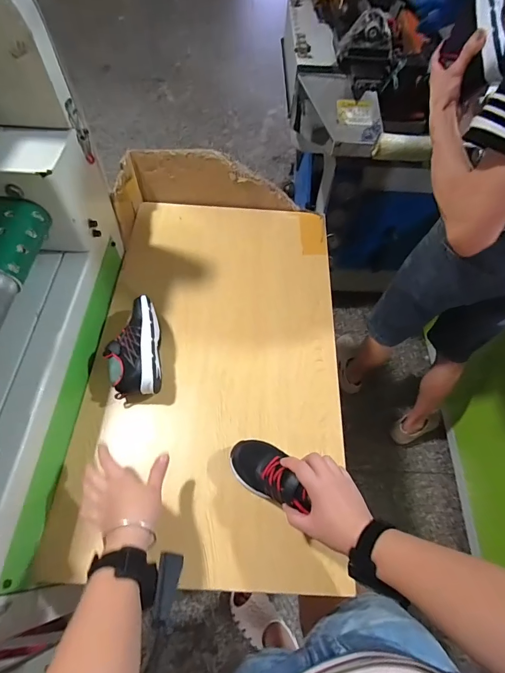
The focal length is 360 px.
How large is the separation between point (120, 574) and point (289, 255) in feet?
2.264

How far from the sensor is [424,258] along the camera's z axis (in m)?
0.816

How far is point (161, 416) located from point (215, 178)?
56.8 centimetres

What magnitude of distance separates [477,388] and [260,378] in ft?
3.004

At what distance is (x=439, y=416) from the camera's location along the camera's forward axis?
1.402 meters

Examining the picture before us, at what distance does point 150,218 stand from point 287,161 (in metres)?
1.640

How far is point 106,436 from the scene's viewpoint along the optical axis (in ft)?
2.030

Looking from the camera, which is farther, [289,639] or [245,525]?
[289,639]

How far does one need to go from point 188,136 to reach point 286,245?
199.5cm

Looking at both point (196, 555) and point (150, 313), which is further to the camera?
point (150, 313)

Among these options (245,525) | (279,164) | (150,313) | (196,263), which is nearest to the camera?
(245,525)

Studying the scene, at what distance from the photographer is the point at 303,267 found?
844 mm

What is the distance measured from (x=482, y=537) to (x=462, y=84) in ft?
4.160

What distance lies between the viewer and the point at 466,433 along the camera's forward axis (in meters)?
1.248

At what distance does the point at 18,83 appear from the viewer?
1.701ft

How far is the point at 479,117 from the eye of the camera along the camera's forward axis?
1.636 ft

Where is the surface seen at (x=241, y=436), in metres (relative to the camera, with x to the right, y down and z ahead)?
(-0.019, 0.176, 0.638)

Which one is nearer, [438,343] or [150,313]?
[150,313]

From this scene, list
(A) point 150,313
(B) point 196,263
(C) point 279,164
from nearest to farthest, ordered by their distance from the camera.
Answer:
(A) point 150,313 → (B) point 196,263 → (C) point 279,164

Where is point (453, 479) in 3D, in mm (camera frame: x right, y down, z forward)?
(743, 528, 1338)

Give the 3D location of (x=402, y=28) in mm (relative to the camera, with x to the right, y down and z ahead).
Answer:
(434, -892, 1046)

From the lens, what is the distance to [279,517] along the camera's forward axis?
577 mm

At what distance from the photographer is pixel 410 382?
1.528 meters
